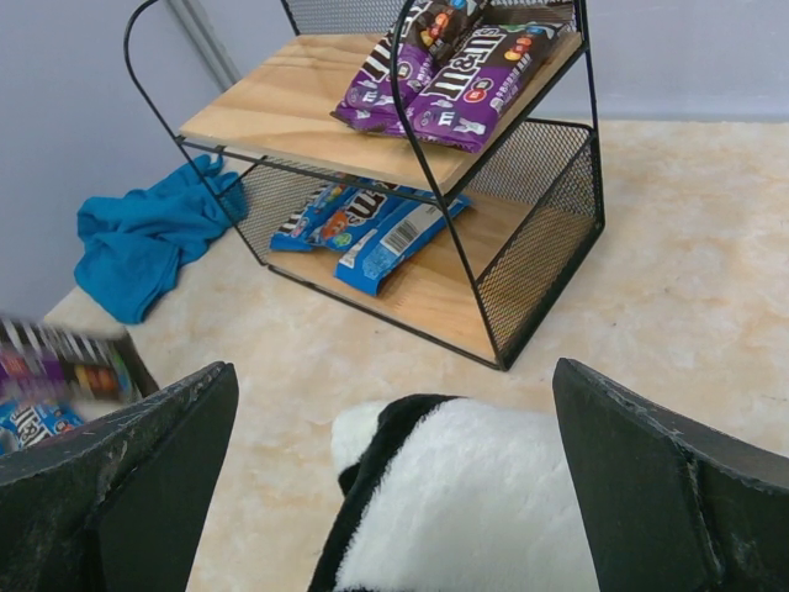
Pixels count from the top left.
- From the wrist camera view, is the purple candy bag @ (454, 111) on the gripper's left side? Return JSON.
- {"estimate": false}
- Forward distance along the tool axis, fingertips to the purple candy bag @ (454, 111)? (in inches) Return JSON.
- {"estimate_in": 6.9}
